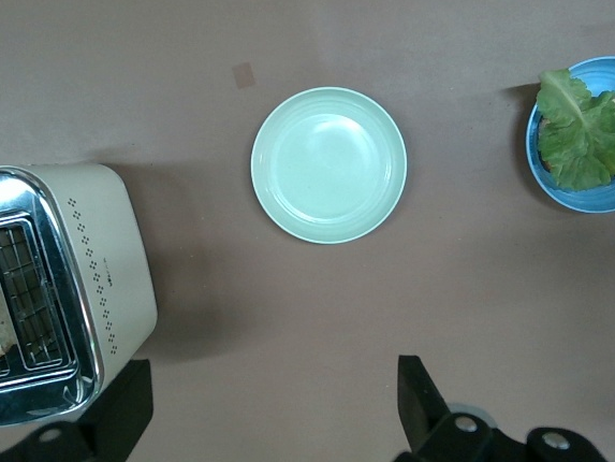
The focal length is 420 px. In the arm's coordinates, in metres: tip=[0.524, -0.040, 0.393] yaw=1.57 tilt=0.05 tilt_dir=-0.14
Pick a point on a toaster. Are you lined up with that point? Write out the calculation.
Toaster: at (54, 228)
Going straight down, the gripper lands at: (298, 214)
Offset right in the image ≈ -0.221 m
Offset up in the image ≈ 0.019 m, ignoring height (the point only appears below the landing spot because of the viewpoint)
Image right, in the arm's axes = (cos(yaw), sin(yaw)) = (cos(1.57), sin(1.57)) = (0.001, 1.000)
Image up, in the arm's axes = (-sin(yaw), cos(yaw)) = (-1.000, 0.001)
Move = offset right · image right + offset up · image up = -0.221 · (0.001, 1.000) + 0.019 · (-1.000, 0.001) = (-0.019, -0.221) m
Target = tip + move = (0.524, -0.040) + (-0.019, -0.221) = (0.505, -0.261) m
Distance to move = √((-0.019)² + (-0.221)²) = 0.222 m
Lined up (within 0.02 m)? 0.222 ≥ 0.02, so no
